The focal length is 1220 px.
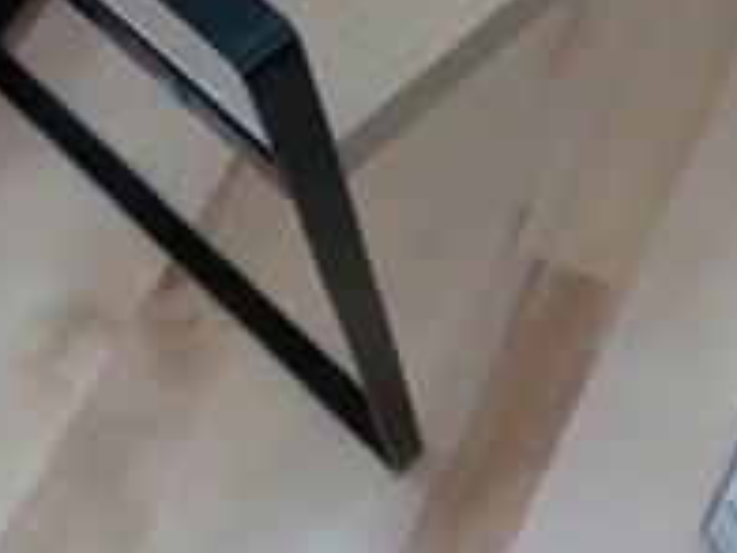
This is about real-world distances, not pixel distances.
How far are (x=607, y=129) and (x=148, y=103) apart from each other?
0.150m

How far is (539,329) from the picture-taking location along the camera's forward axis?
0.362 meters

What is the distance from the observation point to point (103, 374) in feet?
1.222

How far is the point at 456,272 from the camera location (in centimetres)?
37.4

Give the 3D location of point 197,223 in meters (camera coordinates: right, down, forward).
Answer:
(-0.052, -0.015, 0.394)

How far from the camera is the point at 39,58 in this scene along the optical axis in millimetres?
431

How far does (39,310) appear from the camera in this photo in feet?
1.265

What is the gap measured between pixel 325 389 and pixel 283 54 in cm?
18.0

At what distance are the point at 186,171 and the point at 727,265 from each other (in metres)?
0.174

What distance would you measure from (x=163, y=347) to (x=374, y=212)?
7.7 cm

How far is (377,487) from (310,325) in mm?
56

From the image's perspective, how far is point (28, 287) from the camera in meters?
0.390

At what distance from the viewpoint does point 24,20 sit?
1.443ft

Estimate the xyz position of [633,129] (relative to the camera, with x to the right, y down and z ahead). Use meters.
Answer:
(0.086, -0.047, 0.391)

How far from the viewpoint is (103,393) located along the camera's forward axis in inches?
14.55

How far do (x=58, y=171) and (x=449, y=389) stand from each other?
0.148m

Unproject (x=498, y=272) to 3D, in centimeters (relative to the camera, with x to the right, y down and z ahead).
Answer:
(4.1, -0.1, 37.2)

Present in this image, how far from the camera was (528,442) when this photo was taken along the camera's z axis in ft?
1.132
